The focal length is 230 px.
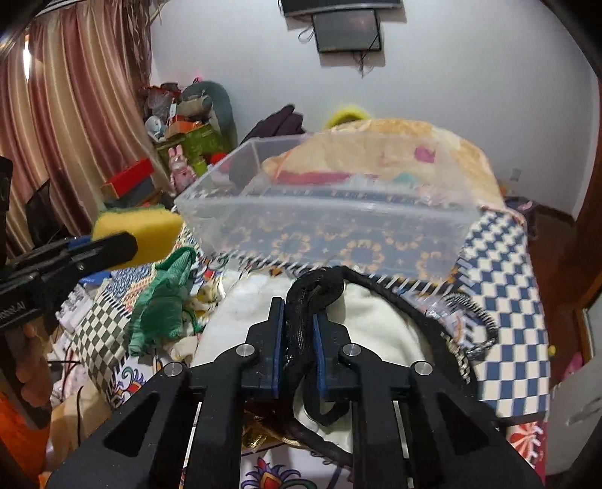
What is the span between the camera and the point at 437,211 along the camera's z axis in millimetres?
123

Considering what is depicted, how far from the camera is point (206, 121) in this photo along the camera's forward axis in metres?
1.49

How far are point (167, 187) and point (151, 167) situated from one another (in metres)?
0.63

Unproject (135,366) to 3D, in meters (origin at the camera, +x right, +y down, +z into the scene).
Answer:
(-0.145, 0.108, 0.157)

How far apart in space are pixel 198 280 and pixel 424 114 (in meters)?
1.56

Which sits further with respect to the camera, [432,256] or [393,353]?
[432,256]

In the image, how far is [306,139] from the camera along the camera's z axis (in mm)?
272

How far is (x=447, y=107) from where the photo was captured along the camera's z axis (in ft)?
3.32

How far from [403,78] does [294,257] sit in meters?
1.48

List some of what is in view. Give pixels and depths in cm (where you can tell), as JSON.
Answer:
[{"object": "bin", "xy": [324, 214], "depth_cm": 15.5}, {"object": "white cloth", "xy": [358, 324], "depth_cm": 11.6}, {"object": "black fabric band", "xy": [312, 296]}]

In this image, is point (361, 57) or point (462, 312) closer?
point (462, 312)

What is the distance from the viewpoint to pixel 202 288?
0.686 feet

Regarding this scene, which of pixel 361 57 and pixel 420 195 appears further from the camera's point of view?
pixel 361 57

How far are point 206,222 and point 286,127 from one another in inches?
32.07

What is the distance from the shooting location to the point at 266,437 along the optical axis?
4.15 inches

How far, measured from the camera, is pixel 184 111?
144.8cm

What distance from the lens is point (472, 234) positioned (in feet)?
0.64

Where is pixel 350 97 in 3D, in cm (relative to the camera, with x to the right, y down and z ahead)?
(36.9, -98.0, 123.8)
